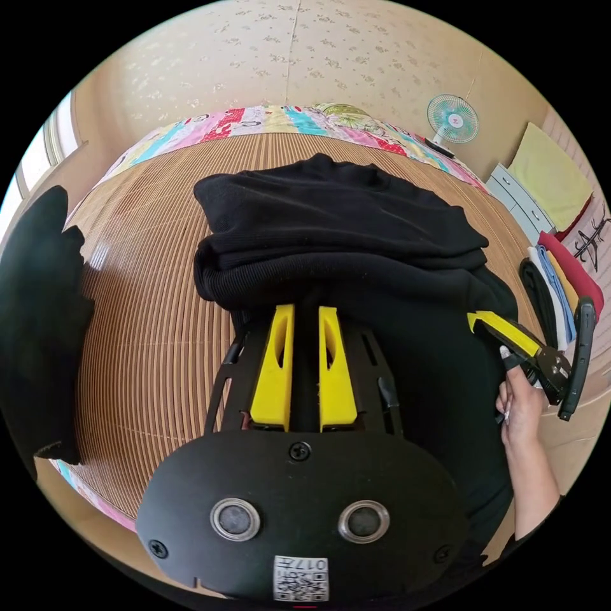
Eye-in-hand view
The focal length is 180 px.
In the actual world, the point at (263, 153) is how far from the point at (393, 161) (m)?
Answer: 0.474 meters
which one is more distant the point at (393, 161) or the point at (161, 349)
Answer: the point at (393, 161)
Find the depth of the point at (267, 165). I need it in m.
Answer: 0.339 meters
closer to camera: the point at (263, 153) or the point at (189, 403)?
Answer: the point at (189, 403)
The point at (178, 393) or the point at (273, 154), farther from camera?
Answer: the point at (273, 154)
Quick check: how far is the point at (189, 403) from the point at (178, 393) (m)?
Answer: 0.018 meters
